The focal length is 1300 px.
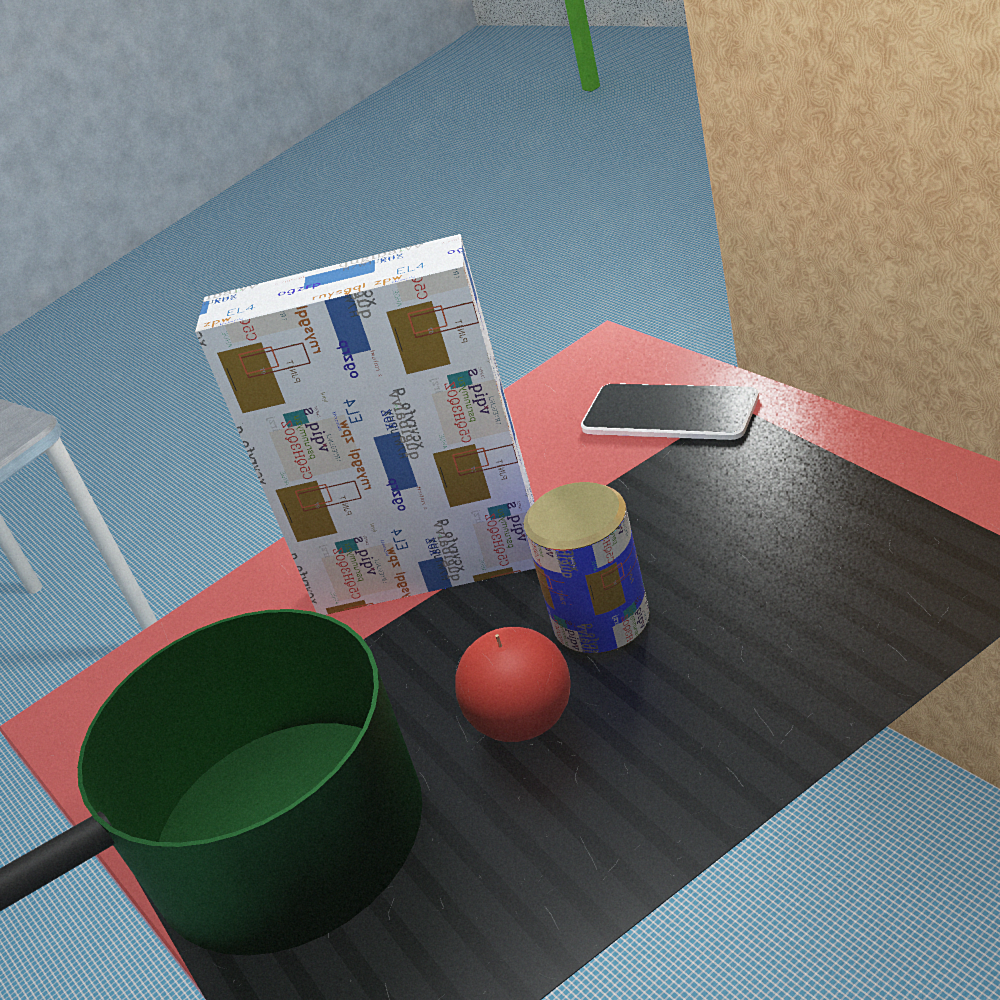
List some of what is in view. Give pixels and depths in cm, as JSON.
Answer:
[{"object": "pot", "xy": [233, 768], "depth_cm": 95.3}, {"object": "can", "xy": [587, 567], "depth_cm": 90.8}]

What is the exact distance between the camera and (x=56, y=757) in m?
1.015

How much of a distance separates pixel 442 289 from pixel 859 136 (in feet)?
1.679

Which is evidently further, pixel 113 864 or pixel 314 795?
pixel 113 864

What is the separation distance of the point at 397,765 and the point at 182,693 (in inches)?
7.16

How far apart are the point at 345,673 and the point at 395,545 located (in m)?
0.147

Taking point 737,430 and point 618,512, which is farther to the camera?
point 737,430

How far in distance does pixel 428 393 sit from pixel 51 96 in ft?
9.085

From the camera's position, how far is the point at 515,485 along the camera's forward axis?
1007 millimetres

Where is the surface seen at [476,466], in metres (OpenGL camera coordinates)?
(-0.018, 0.026, -0.994)

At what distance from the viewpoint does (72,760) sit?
1.008m

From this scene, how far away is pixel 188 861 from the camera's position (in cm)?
76.3

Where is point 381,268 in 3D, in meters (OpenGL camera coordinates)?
(-0.084, 0.163, -0.920)

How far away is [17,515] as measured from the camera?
2.633m

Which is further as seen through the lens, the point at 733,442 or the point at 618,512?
the point at 733,442

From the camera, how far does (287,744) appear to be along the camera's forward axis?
960 mm

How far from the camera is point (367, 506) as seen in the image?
1.010 metres

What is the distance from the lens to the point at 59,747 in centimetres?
102.4
